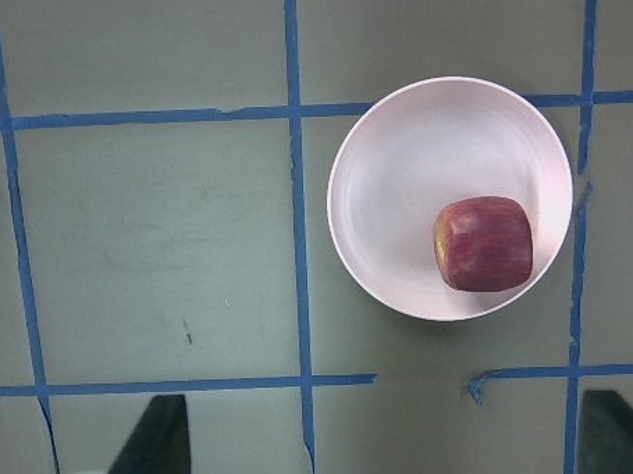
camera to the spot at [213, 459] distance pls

23.5 inches

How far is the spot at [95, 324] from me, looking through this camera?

22.6 inches

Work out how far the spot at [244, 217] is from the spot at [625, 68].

13.2 inches

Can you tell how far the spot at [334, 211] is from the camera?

20.7 inches

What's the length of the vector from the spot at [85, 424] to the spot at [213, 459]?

4.7 inches

